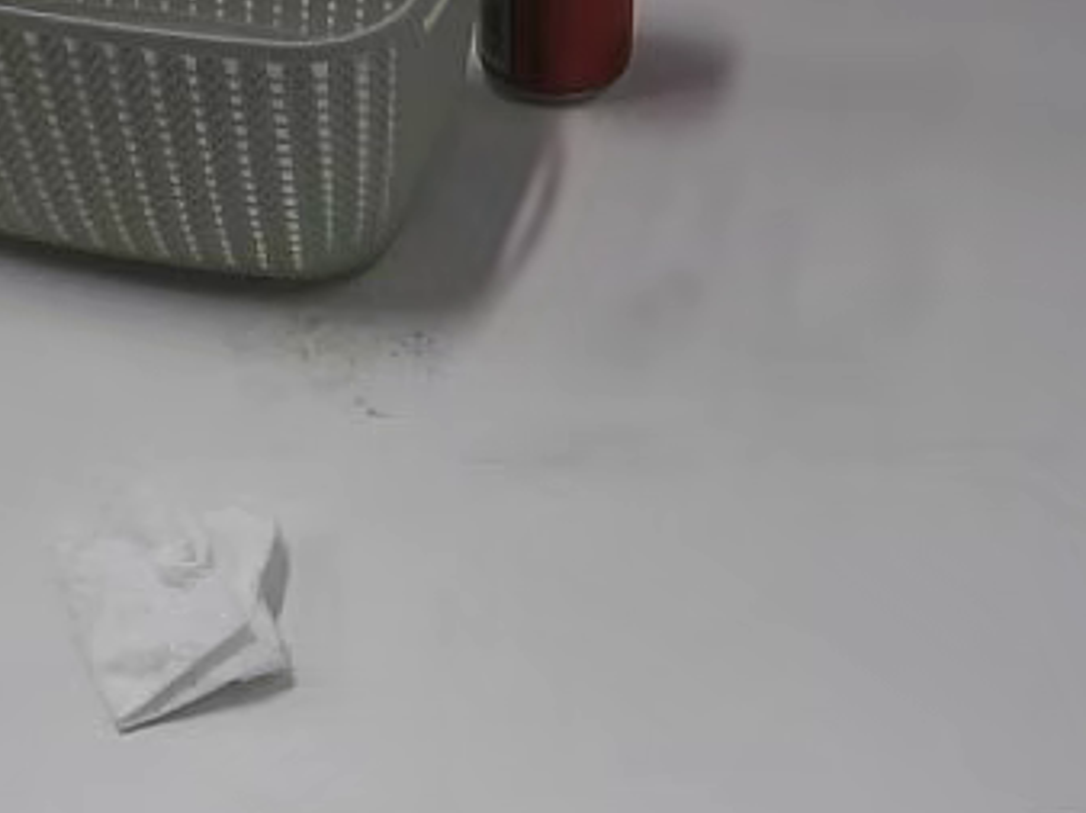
How about the paper seen at 168,586, does it exceed 80mm across?
=> No.
Tell me the distance between the camera and the paper seen at 168,586.
=> 405mm.
